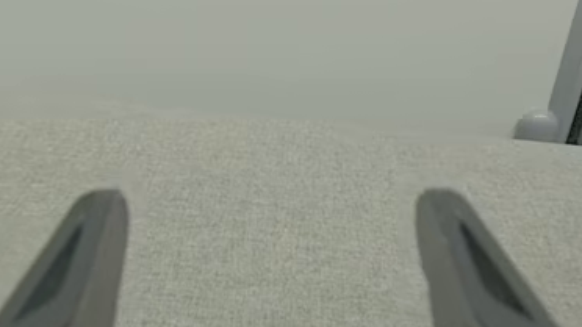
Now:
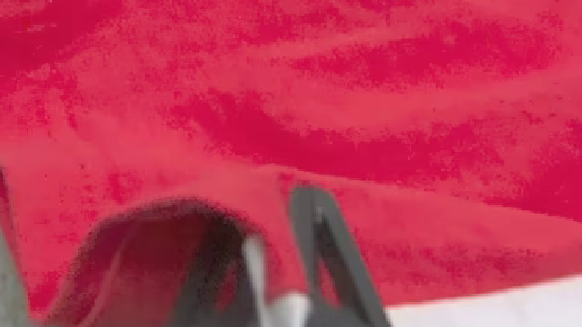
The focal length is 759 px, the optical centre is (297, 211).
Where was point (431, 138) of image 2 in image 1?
out of view
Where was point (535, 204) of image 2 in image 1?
out of view
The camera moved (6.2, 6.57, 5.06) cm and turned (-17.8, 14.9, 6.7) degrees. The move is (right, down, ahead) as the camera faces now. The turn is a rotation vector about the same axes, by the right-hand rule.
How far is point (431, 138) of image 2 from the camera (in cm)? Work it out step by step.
In image 1: out of view, so can't triangulate
Depth ~ 14.8 cm
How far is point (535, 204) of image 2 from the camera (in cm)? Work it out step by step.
In image 1: out of view, so can't triangulate
Depth ~ 15.2 cm
